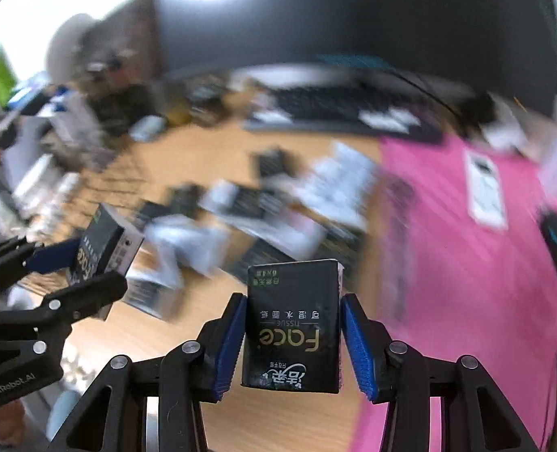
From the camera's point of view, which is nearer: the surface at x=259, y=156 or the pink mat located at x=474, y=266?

pink mat located at x=474, y=266

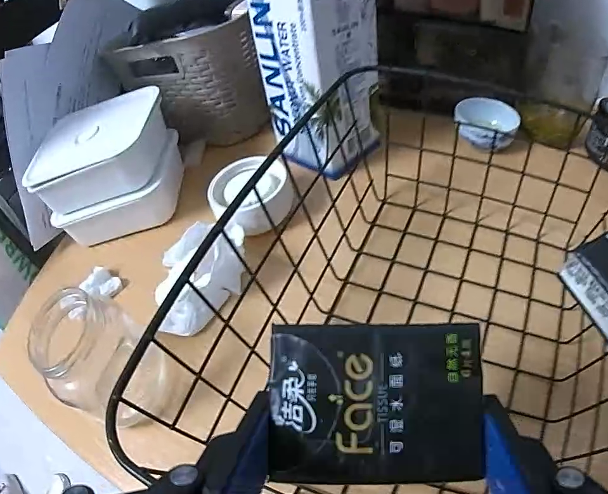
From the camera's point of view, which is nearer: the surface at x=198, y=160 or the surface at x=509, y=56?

surface at x=509, y=56

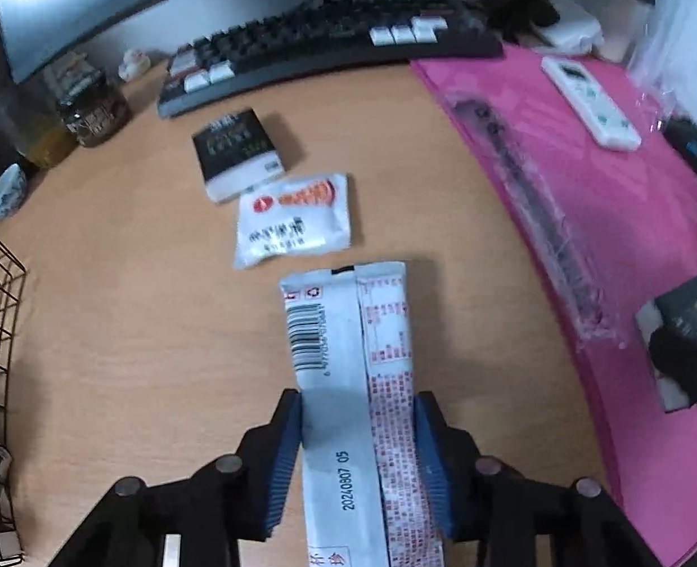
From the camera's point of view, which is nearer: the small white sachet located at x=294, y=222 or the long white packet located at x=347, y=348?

long white packet

